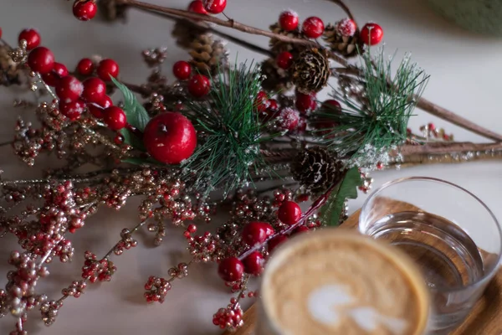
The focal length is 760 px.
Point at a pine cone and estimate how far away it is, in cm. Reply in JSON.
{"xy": [316, 169], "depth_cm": 49.2}
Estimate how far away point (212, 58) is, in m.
0.575
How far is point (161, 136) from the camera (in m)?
0.461
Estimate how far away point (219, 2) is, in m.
0.513
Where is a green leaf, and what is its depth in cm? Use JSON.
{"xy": [340, 197], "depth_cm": 49.7}
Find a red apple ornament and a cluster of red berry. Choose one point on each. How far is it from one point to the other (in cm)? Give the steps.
Red apple ornament: at (170, 137), depth ≈ 46.0 cm
Cluster of red berry: at (259, 241), depth ≈ 46.1 cm
Difference across the image ≈ 8.3 cm
Depth difference = 46.1 - 46.0 = 0.1 cm
Distance = sqrt(difference across the image^2 + depth difference^2) = sqrt(8.3^2 + 0.1^2) = 8.3 cm
